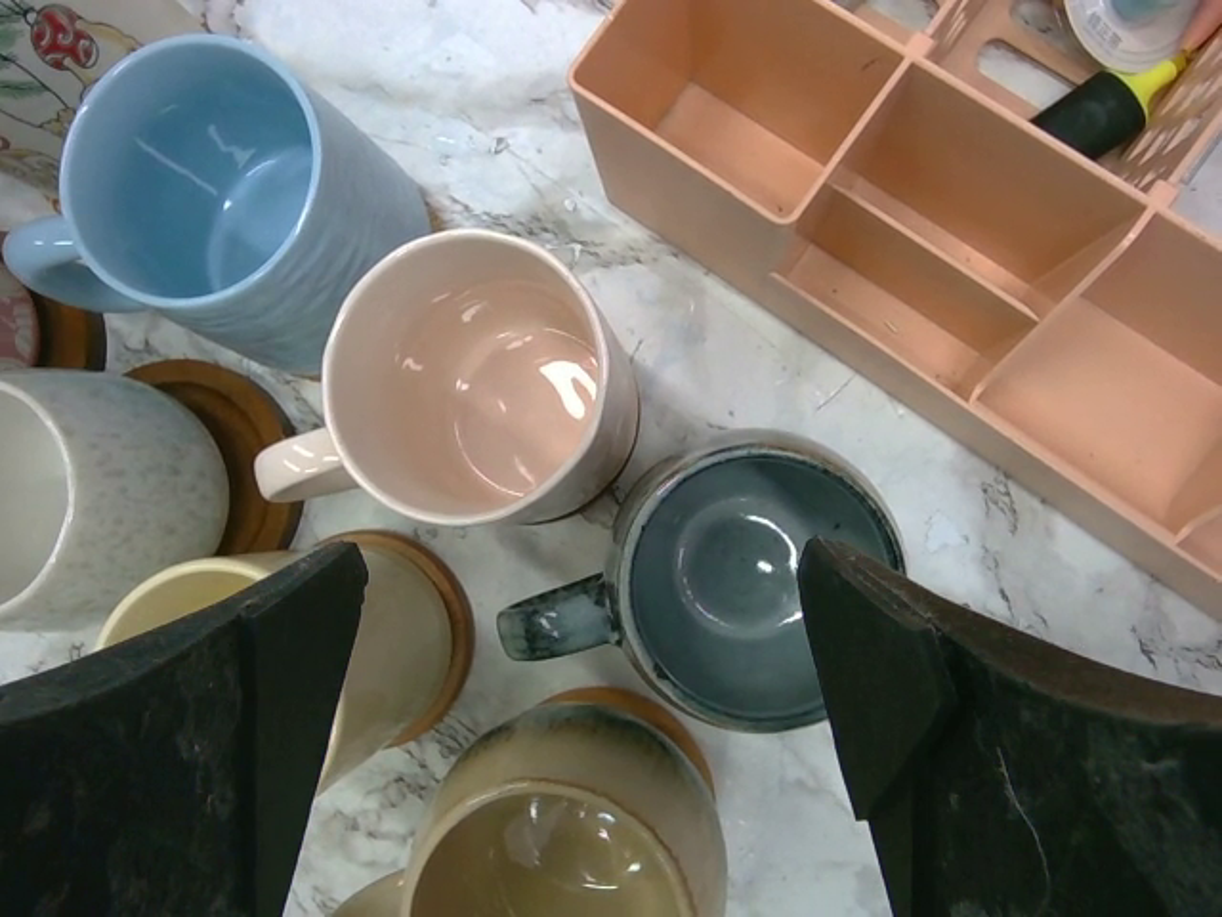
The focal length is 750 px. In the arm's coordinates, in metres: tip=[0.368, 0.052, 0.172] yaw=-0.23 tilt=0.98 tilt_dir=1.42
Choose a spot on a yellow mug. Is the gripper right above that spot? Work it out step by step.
Yellow mug: at (401, 637)
Where the gripper would land: (613, 548)
Gap right in the image ≈ -0.077 m
Gap up in the image ≈ -0.030 m
Image right, in the arm's axes = (cos(yaw), sin(yaw)) = (cos(-0.23), sin(-0.23)) = (0.974, -0.228)
Image up, in the arm's axes = (-sin(yaw), cos(yaw)) = (0.228, 0.974)
Move = gap right × image right + gap up × image up = -0.077 × (0.974, -0.228) + (-0.030) × (0.228, 0.974) = (-0.082, -0.012) m
Goal = tip + move = (0.368, 0.052) + (-0.082, -0.012) = (0.286, 0.040) m
Distance to move = √((-0.082)² + (-0.012)²) = 0.083 m
Lined up (within 0.02 m)? 0.083 ≥ 0.02, so no
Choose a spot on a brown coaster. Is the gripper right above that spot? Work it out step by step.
Brown coaster: at (461, 635)
Where the gripper would land: (613, 548)
Gap right in the image ≈ -0.073 m
Gap up in the image ≈ -0.037 m
Image right, in the arm's axes = (cos(yaw), sin(yaw)) = (cos(-0.23), sin(-0.23)) = (0.974, -0.228)
Image up, in the arm's axes = (-sin(yaw), cos(yaw)) = (0.228, 0.974)
Move = gap right × image right + gap up × image up = -0.073 × (0.974, -0.228) + (-0.037) × (0.228, 0.974) = (-0.080, -0.019) m
Goal = tip + move = (0.368, 0.052) + (-0.080, -0.019) = (0.288, 0.033) m
Distance to move = √((-0.080)² + (-0.019)²) = 0.082 m
Lined up (within 0.02 m)? 0.082 ≥ 0.02, so no
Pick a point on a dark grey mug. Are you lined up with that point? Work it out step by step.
Dark grey mug: at (755, 572)
Where the gripper would land: (613, 548)
Gap right in the image ≈ 0.046 m
Gap up in the image ≈ -0.011 m
Image right, in the arm's axes = (cos(yaw), sin(yaw)) = (cos(-0.23), sin(-0.23)) = (0.974, -0.228)
Image up, in the arm's axes = (-sin(yaw), cos(yaw)) = (0.228, 0.974)
Move = gap right × image right + gap up × image up = 0.046 × (0.974, -0.228) + (-0.011) × (0.228, 0.974) = (0.042, -0.021) m
Goal = tip + move = (0.368, 0.052) + (0.042, -0.021) = (0.410, 0.031) m
Distance to move = √(0.042² + (-0.021)²) = 0.047 m
Lined up (within 0.02 m)? 0.047 ≥ 0.02, so no
